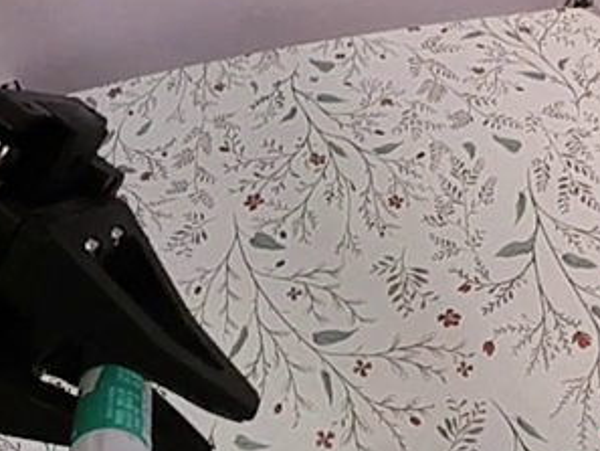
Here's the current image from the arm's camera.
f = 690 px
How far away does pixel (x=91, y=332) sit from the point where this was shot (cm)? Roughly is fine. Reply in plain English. Pixel (x=91, y=332) sits 16 cm from the camera.
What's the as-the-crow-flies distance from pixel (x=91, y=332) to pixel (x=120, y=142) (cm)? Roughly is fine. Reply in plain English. Measured in 3D, the distance from pixel (x=91, y=332) to pixel (x=120, y=142) is 56 cm.
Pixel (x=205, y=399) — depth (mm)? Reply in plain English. From the viewpoint of this photo, pixel (x=205, y=399) is 178 mm away.
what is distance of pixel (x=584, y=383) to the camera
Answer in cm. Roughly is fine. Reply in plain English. In this image, the depth of pixel (x=584, y=383) is roughly 47 cm.
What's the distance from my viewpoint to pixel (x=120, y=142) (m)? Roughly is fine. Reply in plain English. In this image, the depth of pixel (x=120, y=142) is roughly 0.70 m.
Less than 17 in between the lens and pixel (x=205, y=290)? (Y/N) N
